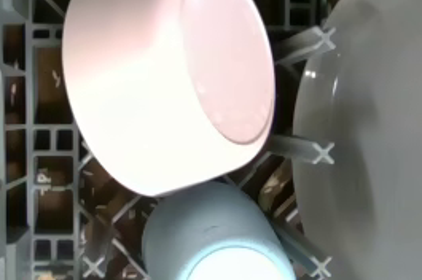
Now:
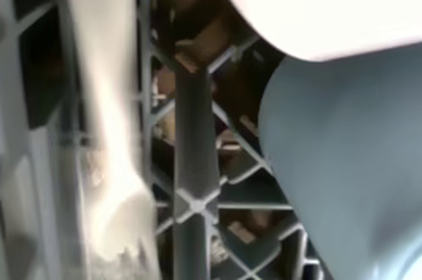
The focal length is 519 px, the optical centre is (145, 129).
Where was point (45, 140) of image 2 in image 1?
[16, 251]
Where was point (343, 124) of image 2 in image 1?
[166, 227]
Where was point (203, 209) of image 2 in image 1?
[94, 266]
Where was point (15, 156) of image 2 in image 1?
[0, 252]
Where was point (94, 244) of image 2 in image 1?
out of view
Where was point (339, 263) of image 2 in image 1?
out of view
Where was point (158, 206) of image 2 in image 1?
out of view
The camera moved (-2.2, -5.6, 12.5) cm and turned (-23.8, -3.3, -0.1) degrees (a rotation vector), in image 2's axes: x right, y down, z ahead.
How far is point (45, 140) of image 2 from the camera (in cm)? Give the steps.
Same point in image 1: (16, 251)
Lens distortion: small
Corrected for the turn = (16, 251) rotated by (23.8, 3.3, 0.1) degrees = (49, 32)
Parallax in y = 32 - 140 = -108 px
Pixels from centre = 32 - 129 = -97 px
Depth = (focal length · move down - pixels from centre · move ahead) / parallax = (519 · (-5.6) - (-97) · 12.5) / (-108) = (-2906.4 - (-1212.5)) / (-108) = -1693.9 / (-108) = 15.7 cm
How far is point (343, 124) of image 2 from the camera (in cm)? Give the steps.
Same point in image 1: (166, 227)
Lens distortion: small
Corrected for the turn = (166, 227) rotated by (23.8, 3.3, 0.1) degrees = (197, 8)
Parallax in x = 197 - 343 = -146 px
Pixels from centre = 197 - 145 = 52 px
Depth = (focal length · move right - pixels from centre · move ahead) / parallax = (519 · (-2.2) - 52 · 12.5) / (-146) = (-1141.8 - 650) / (-146) = -1791.8 / (-146) = 12.3 cm
